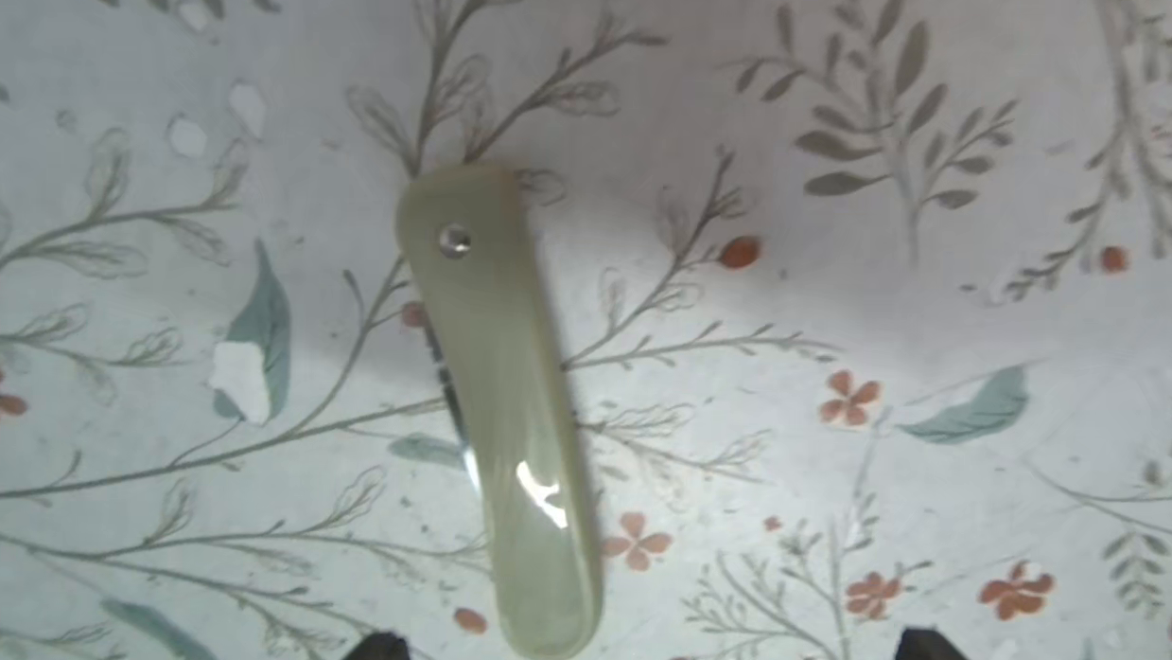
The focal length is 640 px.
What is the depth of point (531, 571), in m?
0.141
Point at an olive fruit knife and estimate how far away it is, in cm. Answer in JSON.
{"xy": [501, 414], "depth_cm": 12.8}
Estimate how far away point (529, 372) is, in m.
0.126
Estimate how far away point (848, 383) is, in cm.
13.0
